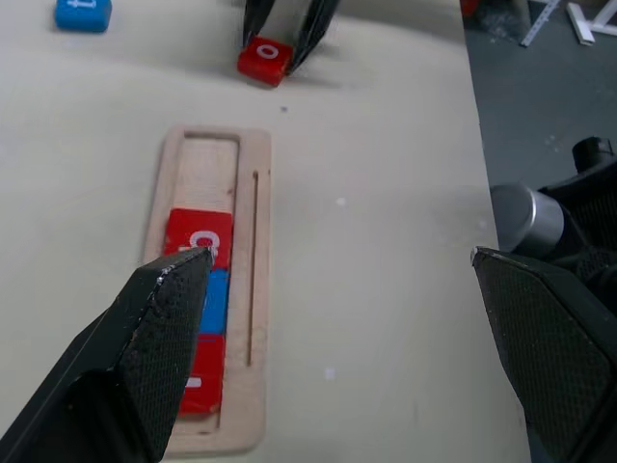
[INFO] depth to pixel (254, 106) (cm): 24.1
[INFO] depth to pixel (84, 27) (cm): 24.9
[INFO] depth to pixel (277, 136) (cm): 23.2
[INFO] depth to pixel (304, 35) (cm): 24.9
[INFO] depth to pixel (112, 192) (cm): 20.0
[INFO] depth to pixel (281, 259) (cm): 19.4
